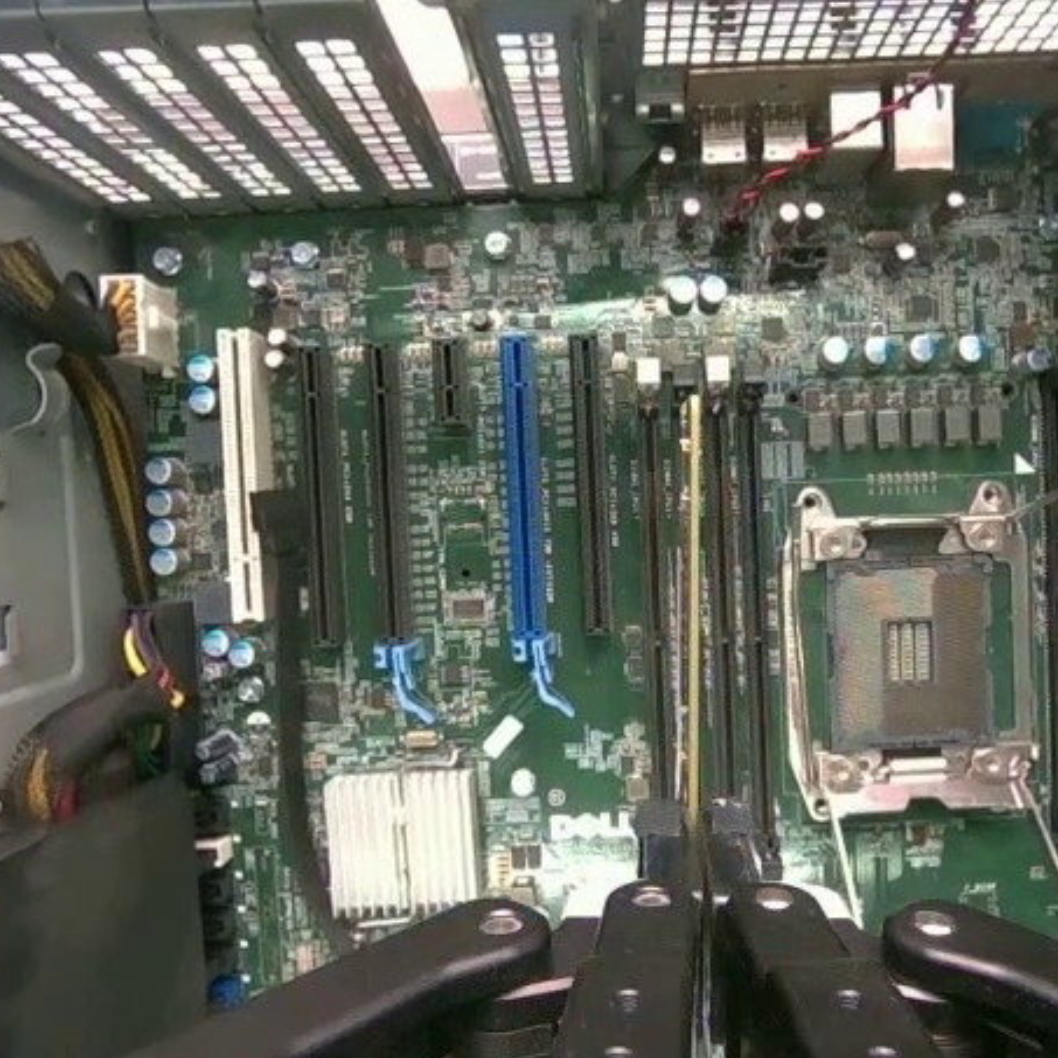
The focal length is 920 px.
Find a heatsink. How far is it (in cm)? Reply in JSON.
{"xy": [405, 834], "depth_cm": 27.9}
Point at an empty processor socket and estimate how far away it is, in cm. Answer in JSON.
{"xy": [919, 645], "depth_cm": 28.4}
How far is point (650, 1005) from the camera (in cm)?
8.4
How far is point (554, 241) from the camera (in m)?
0.28
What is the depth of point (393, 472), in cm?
27.9
